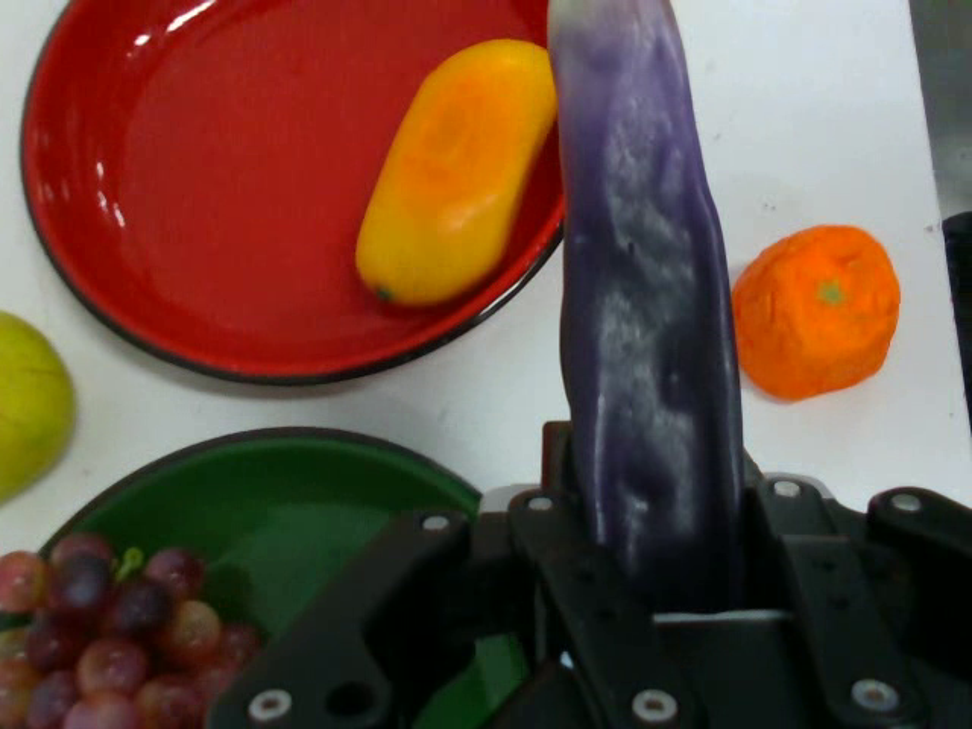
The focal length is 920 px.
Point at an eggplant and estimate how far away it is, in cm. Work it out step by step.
Location: (649, 365)
Opposite edges: (562, 313), (730, 296)
Span in the image = √((730 - 562)² + (313 - 296)²) = 169 px
True span ≈ 2.9 cm
Distance = focal length × true span / span in the image = 920 × 2.9 / 169 = 15.8 cm
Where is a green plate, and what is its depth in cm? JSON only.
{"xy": [278, 508], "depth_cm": 35.0}
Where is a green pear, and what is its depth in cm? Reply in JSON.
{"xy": [35, 380], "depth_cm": 34.9}
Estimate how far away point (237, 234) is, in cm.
40.1
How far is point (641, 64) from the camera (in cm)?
16.5
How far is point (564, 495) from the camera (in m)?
0.156
